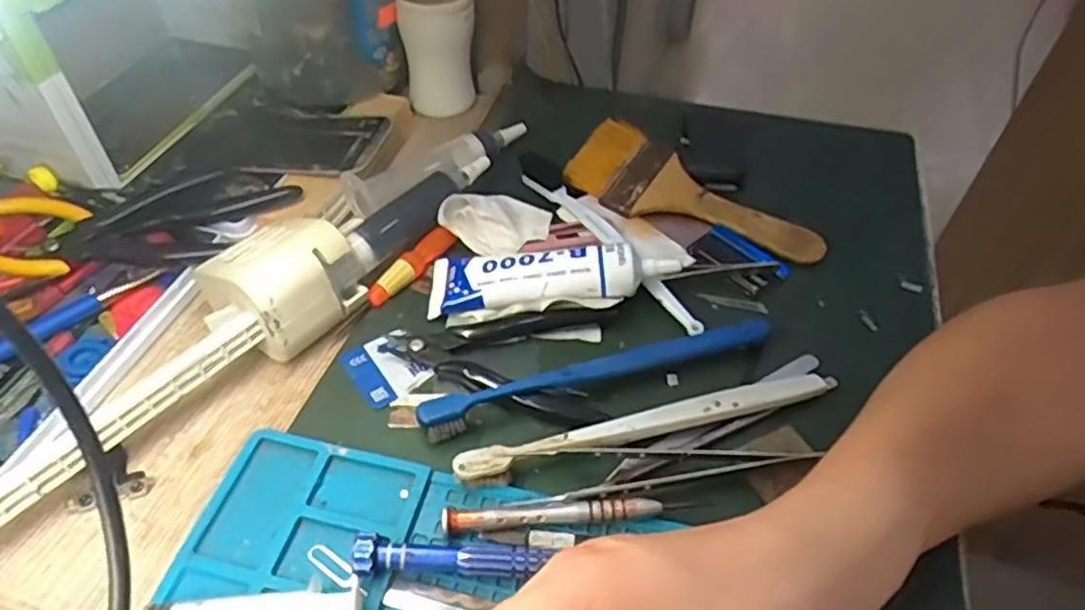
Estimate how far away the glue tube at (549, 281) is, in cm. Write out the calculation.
Opposite edges: (430, 291), (644, 268)
True size across the line of sight ≈ 11.7 cm
Size in pixels = √((644 − 430)² + (291 − 268)²) = 215 px
Focal length ≈ 690 px
Depth = focal length × true size / size in pixels = 690 × 11.7 / 215 = 37.5 cm
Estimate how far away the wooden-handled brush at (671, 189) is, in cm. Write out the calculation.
Opposite edges: (592, 131), (817, 262)
True size across the line of sight ≈ 16.2 cm
Size in pixels = √((817 − 592)² + (262 − 131)²) = 260 px
Depth = focal length × true size / size in pixels = 690 × 16.2 / 260 = 43.0 cm
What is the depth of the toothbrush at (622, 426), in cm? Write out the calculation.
Opposite edges: (451, 471), (832, 377)
True size across the line of sight ≈ 18.1 cm
Size in pixels = √((832 − 451)² + (471 − 377)²) = 392 px
Depth = focal length × true size / size in pixels = 690 × 18.1 / 392 = 31.9 cm
